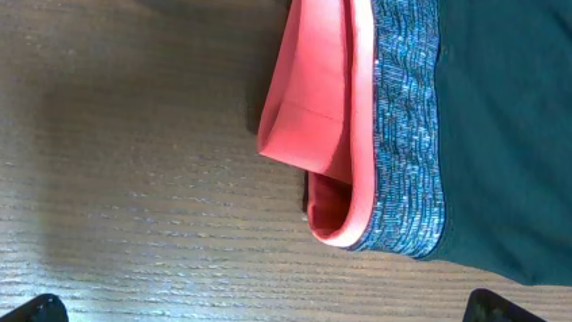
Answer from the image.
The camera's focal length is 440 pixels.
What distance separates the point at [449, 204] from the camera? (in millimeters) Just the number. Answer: 186
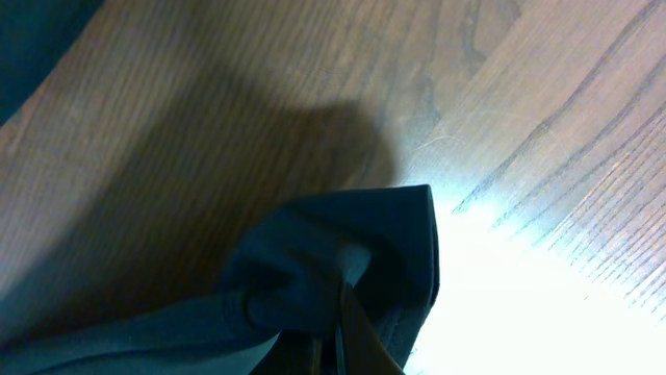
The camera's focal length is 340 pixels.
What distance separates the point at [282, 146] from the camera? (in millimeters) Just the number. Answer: 183
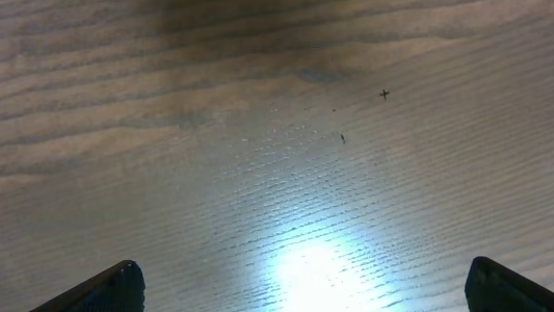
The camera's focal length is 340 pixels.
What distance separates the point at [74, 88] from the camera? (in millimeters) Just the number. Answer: 205
